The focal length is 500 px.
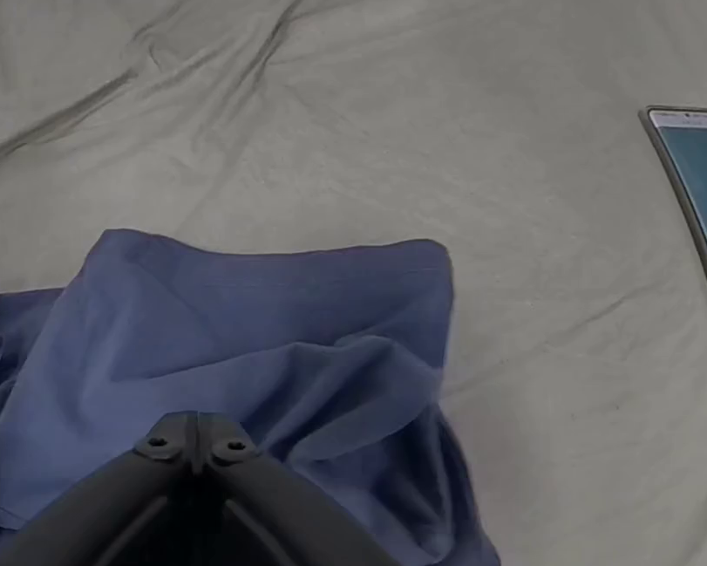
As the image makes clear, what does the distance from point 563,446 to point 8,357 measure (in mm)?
257

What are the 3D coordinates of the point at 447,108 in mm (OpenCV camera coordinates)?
(66, -110, 314)

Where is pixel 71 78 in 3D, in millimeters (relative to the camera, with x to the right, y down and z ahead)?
(-226, -168, 334)

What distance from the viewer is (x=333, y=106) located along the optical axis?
1.031 feet

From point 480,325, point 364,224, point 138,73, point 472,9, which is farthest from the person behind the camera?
point 472,9

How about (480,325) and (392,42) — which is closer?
(480,325)

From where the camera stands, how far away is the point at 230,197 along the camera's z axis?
0.898 ft

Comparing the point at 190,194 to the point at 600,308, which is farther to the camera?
the point at 190,194

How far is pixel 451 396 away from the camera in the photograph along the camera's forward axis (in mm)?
220

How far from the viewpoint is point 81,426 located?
0.539ft

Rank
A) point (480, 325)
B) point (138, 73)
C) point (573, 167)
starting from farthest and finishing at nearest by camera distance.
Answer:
point (138, 73), point (573, 167), point (480, 325)

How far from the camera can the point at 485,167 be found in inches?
11.41

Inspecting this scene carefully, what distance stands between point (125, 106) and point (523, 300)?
0.29 metres

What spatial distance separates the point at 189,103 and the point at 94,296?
18.5 cm

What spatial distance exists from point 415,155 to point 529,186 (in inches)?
2.79

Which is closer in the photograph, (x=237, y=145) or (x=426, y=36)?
(x=237, y=145)

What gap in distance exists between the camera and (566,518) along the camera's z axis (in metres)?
0.19

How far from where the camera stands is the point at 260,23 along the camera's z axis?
353 mm

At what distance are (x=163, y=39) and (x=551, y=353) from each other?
366 mm

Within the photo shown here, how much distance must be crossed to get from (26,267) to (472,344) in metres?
0.25

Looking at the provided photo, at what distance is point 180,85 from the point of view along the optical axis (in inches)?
12.74

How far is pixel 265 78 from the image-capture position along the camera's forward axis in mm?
328

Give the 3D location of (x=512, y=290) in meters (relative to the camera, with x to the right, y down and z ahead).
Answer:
(0.080, 0.006, 0.248)
